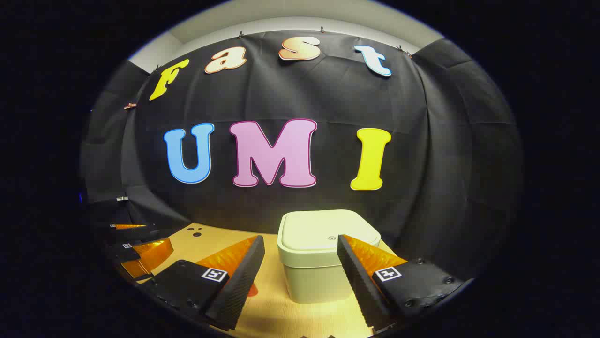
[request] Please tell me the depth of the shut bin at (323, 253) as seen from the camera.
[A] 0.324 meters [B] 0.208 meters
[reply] B
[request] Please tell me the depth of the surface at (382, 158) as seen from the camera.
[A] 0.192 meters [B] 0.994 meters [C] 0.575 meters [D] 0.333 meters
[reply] C
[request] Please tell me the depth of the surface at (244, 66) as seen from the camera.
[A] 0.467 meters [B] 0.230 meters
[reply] A
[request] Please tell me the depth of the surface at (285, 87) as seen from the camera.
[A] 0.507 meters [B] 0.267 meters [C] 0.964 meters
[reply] A
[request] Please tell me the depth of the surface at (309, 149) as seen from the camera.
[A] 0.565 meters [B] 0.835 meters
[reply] A
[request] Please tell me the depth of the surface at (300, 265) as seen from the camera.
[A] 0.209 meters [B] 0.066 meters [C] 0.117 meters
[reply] A
